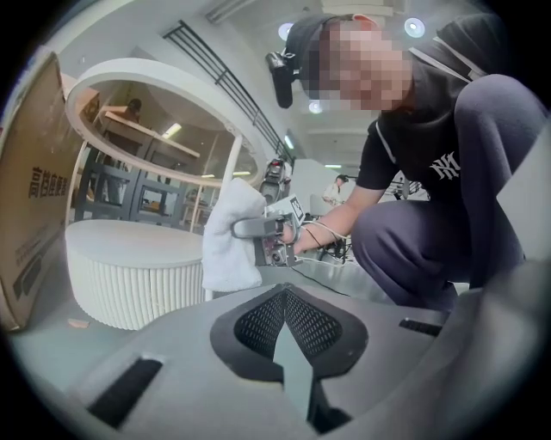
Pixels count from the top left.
Find the distance between the point at <294, 235> and the camera. Use inches. The point at <294, 235> appears at a camera distance of 10.3 inches.
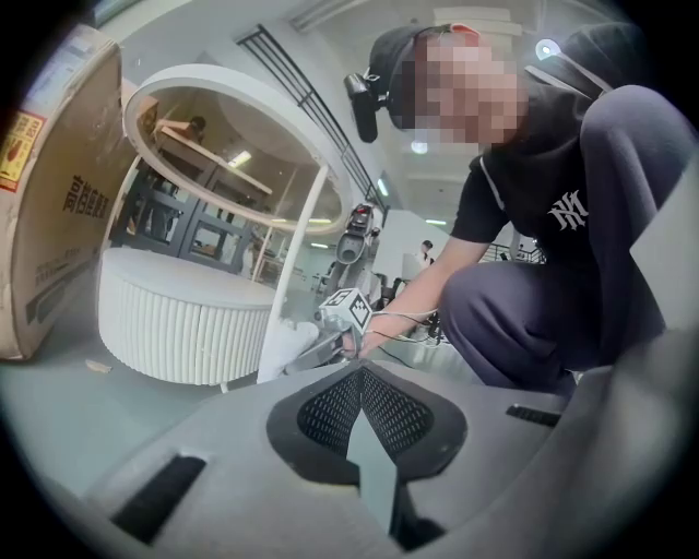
Find the distance between the white leg at pixel <287, 273> and the camera. Use inches. The white leg at pixel <287, 273> appears at a camera distance of 7.6 inches.
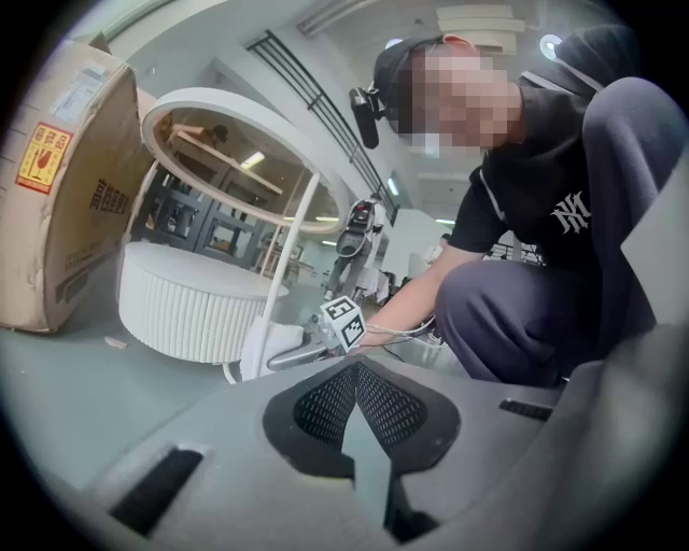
Find the distance between the leg at pixel <287, 255> and the camera. Use inches. The leg at pixel <287, 255> appears at a camera distance of 8.9 inches.
